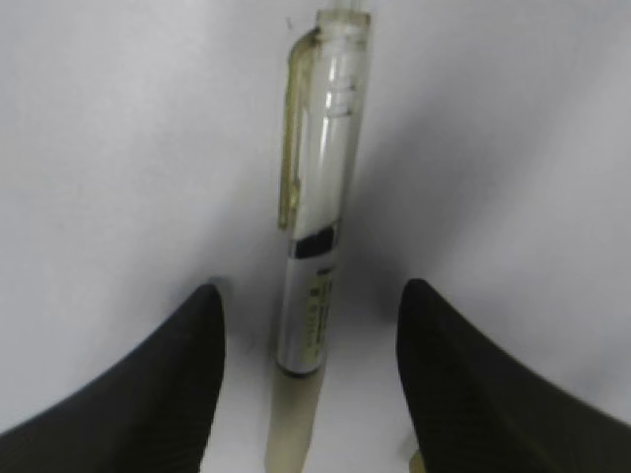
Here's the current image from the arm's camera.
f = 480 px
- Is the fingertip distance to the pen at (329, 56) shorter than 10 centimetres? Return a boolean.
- True
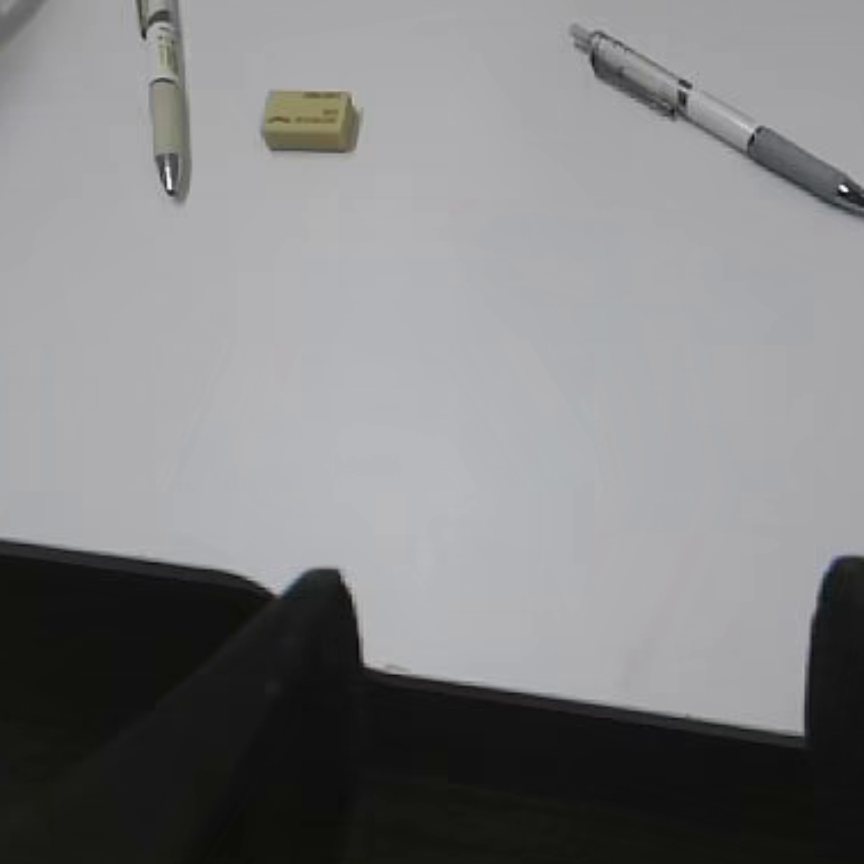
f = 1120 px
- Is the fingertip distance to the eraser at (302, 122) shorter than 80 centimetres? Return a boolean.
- True
